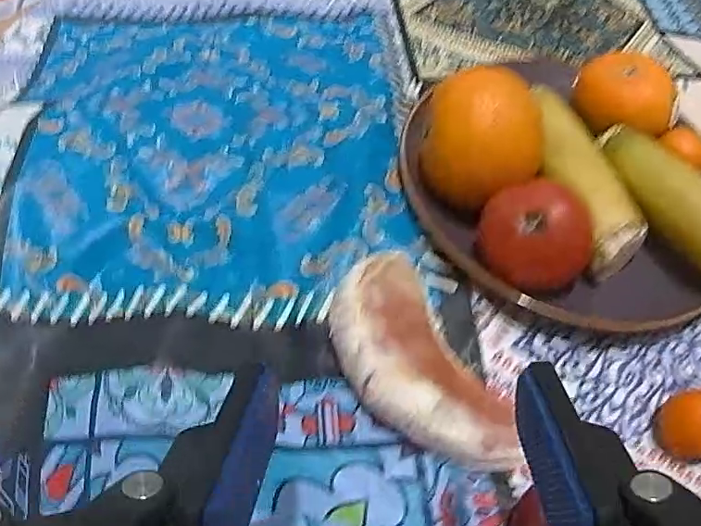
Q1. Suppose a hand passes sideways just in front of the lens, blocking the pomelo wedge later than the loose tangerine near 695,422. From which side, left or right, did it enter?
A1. Right.

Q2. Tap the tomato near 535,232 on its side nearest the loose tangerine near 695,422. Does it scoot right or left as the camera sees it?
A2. Left.

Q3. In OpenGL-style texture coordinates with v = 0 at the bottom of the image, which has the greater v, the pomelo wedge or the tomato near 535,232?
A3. The tomato.

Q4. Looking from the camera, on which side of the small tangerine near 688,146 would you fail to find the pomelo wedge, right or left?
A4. Right.

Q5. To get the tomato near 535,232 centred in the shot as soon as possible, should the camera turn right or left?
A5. Right.

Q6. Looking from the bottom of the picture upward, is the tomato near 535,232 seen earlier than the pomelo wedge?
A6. No.

